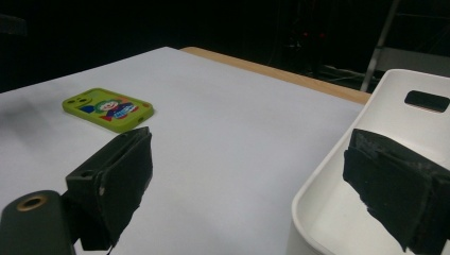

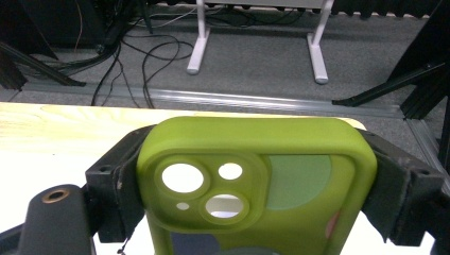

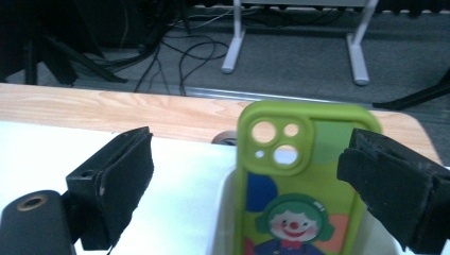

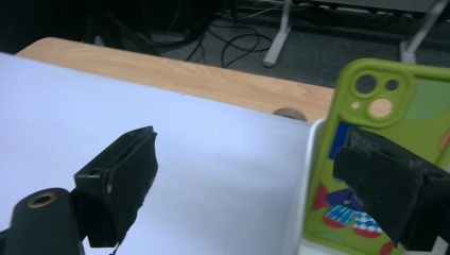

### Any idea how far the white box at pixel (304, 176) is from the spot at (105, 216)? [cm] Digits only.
12

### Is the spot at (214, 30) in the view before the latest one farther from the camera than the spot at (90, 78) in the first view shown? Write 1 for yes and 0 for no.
1

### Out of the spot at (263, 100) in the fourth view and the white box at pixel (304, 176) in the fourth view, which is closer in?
white box at pixel (304, 176) in the fourth view

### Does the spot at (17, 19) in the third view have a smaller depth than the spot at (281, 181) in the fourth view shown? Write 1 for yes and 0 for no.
0

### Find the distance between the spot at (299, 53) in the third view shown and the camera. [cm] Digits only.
148

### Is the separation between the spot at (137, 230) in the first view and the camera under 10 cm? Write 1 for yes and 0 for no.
0

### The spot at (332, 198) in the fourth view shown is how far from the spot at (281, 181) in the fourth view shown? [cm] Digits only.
7

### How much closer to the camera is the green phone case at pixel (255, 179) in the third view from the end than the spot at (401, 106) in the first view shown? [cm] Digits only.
22

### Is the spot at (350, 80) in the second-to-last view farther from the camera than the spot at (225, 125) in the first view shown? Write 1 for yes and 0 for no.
1

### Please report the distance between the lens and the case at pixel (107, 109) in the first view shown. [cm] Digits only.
37

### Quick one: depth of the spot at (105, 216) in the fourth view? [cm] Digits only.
6

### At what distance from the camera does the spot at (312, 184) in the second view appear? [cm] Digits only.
7

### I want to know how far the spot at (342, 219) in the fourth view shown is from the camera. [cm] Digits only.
18

